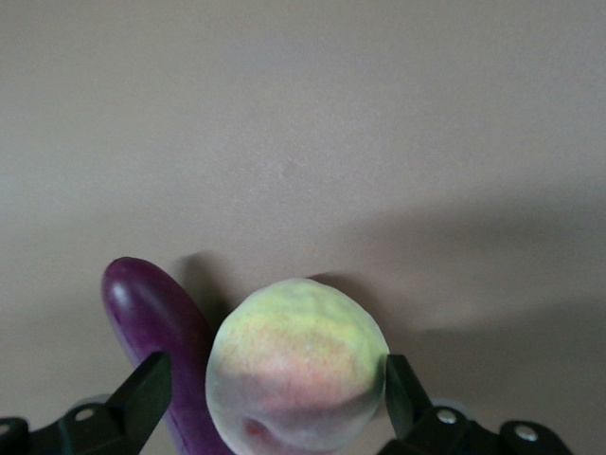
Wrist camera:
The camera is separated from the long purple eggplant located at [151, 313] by 16.2 centimetres.
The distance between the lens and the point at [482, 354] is 17.2 centimetres.
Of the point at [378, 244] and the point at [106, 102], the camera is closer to the point at [378, 244].
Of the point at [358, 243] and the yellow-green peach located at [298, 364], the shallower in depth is the yellow-green peach located at [298, 364].
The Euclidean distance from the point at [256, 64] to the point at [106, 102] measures 9.7 centimetres.
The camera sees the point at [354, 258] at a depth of 18.4 centimetres.
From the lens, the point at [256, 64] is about 19.1 centimetres away.
